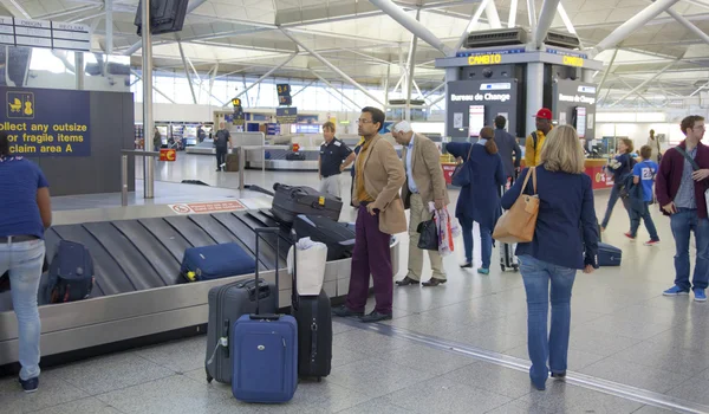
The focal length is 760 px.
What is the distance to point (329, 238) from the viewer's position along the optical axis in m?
7.49

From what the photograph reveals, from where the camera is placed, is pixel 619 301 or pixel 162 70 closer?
pixel 619 301

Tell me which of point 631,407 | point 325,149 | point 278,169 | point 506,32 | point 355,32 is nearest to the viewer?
point 631,407

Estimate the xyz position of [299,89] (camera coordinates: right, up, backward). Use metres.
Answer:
(-5.43, 11.62, -75.44)

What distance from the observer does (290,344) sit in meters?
4.44

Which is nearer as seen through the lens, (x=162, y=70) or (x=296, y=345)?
(x=296, y=345)

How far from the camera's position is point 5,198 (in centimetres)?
443

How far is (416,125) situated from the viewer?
193ft

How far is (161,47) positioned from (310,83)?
79.2ft

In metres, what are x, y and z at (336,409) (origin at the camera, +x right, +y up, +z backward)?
(-0.11, -1.17, -4.40)

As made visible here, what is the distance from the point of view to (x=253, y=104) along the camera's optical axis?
7350cm

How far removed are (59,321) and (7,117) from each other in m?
4.04

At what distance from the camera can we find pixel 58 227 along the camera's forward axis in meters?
6.38

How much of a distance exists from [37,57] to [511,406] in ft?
21.9

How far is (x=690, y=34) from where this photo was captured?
130 ft

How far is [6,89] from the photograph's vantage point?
8312 millimetres

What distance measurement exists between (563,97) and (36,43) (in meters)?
14.1

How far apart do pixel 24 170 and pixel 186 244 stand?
251 centimetres

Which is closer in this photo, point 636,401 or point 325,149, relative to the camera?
point 636,401

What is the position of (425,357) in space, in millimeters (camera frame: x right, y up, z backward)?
(514, -1083, -5484)

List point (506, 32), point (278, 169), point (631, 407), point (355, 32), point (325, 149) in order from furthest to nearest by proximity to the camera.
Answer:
point (355, 32) > point (278, 169) > point (506, 32) > point (325, 149) > point (631, 407)

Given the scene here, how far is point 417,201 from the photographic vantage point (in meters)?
8.04

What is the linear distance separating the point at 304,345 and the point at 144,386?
3.34ft
